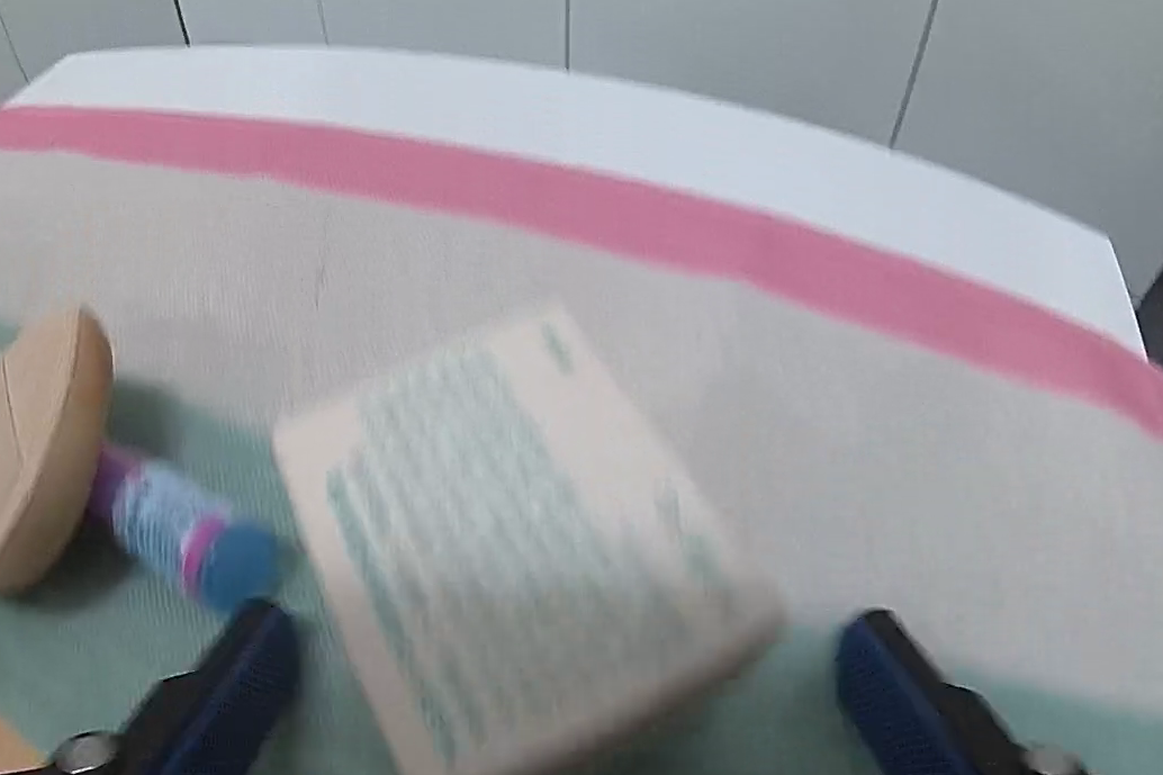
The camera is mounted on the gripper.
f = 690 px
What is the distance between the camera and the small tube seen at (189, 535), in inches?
The depth is 4.1 inches.
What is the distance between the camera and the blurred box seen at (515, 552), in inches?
The depth is 2.7 inches.
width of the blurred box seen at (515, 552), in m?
Maybe 0.040 meters.
